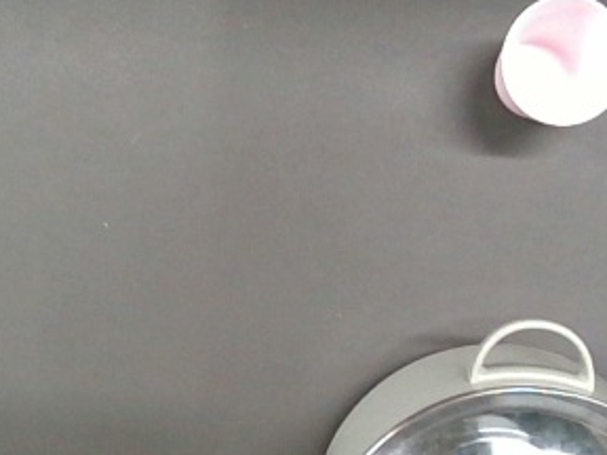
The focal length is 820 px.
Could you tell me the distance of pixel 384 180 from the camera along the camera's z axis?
0.58 m

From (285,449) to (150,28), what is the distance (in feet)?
1.04

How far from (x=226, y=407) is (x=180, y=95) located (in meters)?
0.23

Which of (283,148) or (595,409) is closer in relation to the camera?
(595,409)

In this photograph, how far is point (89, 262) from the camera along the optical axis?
1.951 feet

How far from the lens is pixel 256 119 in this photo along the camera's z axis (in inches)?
23.03

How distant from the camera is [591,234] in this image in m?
0.58

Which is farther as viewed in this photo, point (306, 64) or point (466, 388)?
point (306, 64)

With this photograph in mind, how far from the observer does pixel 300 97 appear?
583mm

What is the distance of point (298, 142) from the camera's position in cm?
58.4

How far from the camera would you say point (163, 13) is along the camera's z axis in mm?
585

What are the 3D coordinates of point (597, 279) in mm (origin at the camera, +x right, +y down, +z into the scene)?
(210, 37, 579)

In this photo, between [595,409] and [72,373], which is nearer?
[595,409]

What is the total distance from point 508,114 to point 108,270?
307 millimetres

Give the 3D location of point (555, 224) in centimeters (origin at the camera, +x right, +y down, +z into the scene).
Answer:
(17.9, -0.2, 57.9)

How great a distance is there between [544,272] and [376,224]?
126 mm

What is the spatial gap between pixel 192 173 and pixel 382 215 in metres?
0.14

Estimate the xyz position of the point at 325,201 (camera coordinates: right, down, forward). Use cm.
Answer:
(1.6, -1.8, 58.5)

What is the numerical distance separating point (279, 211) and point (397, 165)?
9.0 centimetres

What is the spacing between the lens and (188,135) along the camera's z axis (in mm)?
588

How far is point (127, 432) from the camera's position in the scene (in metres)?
0.60
